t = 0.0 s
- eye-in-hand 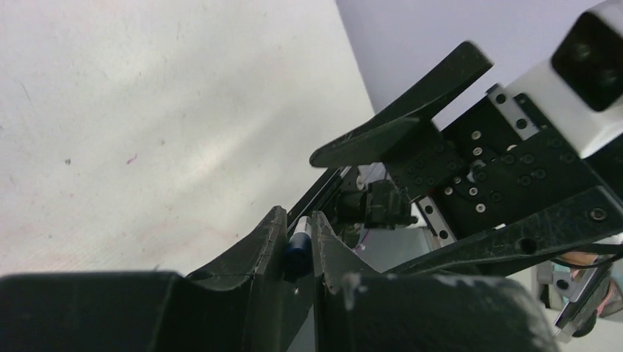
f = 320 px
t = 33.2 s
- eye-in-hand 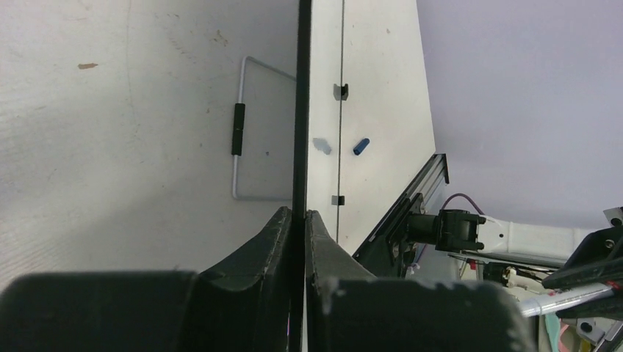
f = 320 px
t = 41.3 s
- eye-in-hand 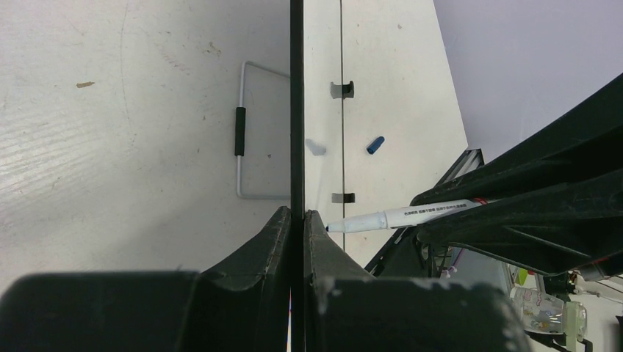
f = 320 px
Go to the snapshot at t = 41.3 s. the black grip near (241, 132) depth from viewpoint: 0.344 m.
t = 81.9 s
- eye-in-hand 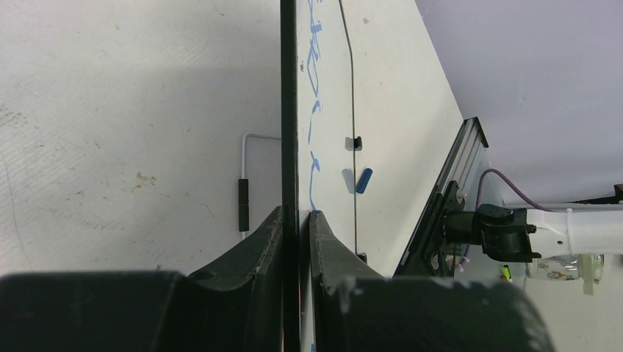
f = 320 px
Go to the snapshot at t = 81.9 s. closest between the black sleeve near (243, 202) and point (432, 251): The black sleeve near (243, 202).
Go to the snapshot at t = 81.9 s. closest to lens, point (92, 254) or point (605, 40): Point (92, 254).
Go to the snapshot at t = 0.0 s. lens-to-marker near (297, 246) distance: 0.113 m.
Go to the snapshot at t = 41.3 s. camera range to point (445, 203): 0.159 m.
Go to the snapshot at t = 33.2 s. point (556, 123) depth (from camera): 0.702 m.
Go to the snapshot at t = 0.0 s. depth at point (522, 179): 0.180 m.
